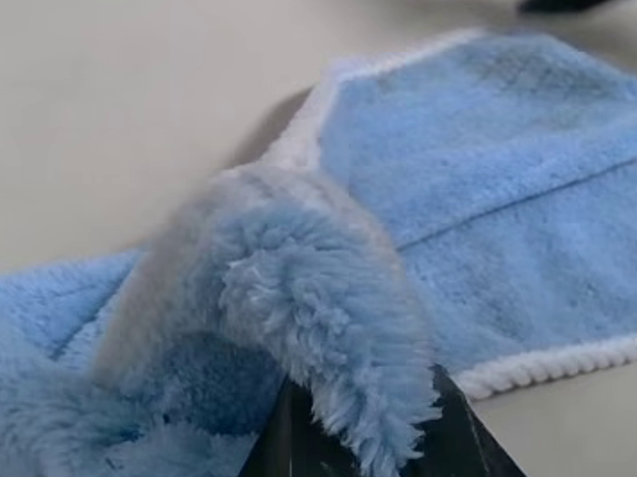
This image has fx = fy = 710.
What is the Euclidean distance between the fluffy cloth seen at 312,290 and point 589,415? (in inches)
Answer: 6.3 in
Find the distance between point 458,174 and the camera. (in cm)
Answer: 25.6 cm
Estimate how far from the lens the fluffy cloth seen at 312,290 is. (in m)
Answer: 0.068 m
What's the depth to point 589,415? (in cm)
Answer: 20.0 cm
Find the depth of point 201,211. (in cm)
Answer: 7.9 cm
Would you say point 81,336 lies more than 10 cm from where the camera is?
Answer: Yes
